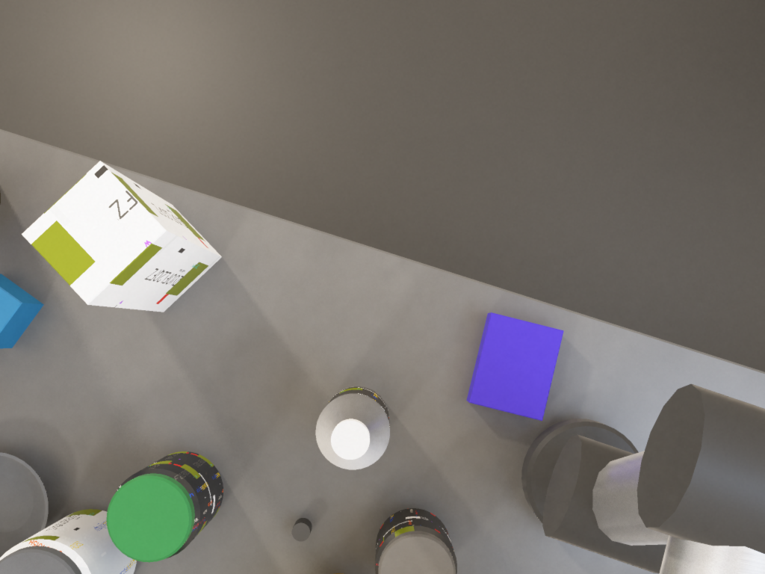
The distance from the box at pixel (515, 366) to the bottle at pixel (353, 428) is 8.3 inches.
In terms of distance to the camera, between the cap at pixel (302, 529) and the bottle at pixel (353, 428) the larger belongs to the cap.
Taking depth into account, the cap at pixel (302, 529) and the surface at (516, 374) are 9.8 inches apart.
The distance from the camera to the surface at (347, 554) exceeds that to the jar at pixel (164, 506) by 5.0 inches.
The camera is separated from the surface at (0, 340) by 31.4 inches.
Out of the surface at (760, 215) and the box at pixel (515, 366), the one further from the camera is the surface at (760, 215).
